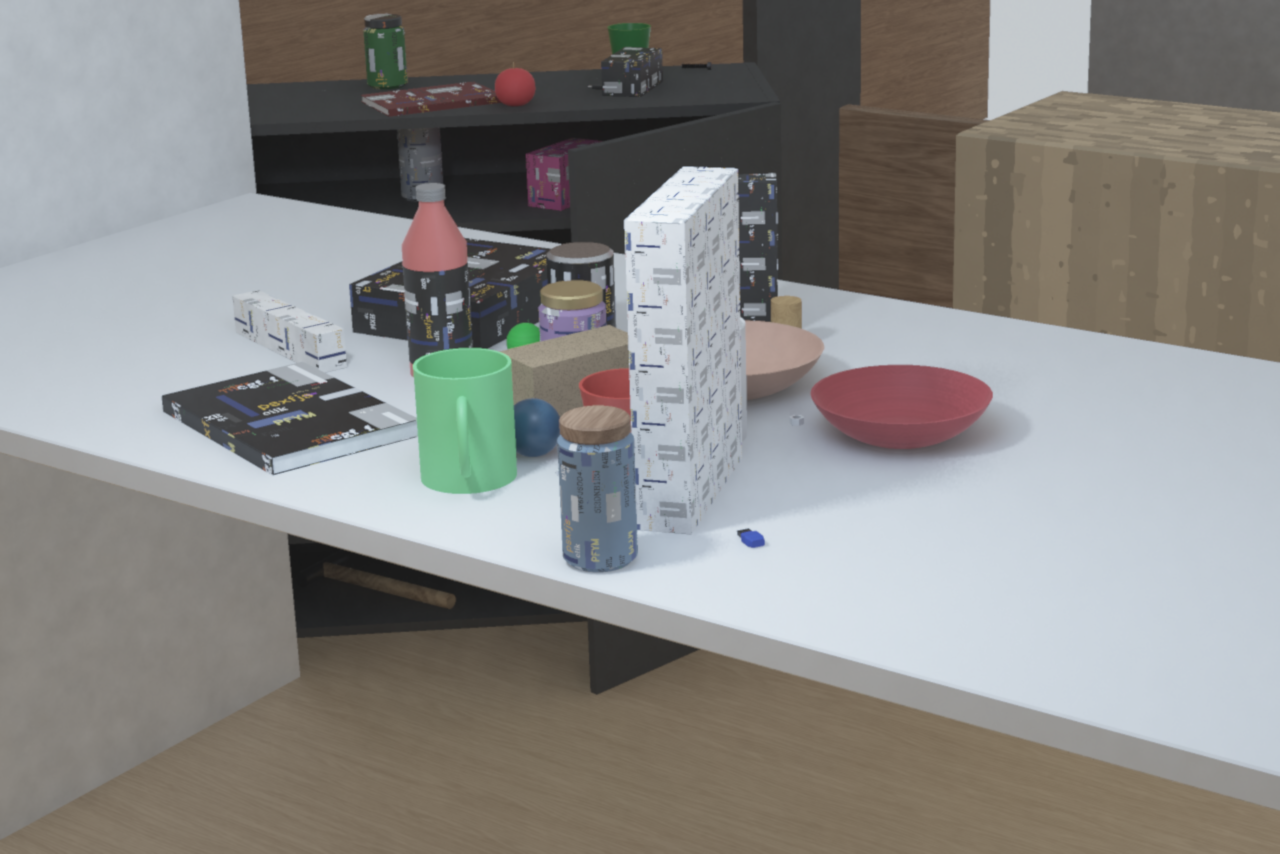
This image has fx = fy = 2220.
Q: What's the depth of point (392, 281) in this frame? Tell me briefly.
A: Close to 2.52 meters.
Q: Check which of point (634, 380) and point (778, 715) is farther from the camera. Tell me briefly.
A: Point (778, 715) lies farther out.
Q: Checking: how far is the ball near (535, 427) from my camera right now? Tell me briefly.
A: I'd estimate 2.11 meters.
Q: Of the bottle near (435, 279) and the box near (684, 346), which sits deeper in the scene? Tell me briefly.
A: The bottle is further.
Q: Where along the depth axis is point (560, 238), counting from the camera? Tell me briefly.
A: I'd estimate 3.72 meters.
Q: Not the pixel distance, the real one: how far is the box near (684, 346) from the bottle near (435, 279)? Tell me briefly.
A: Approximately 0.51 meters.
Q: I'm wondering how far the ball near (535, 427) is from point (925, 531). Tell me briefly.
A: Close to 0.40 meters.
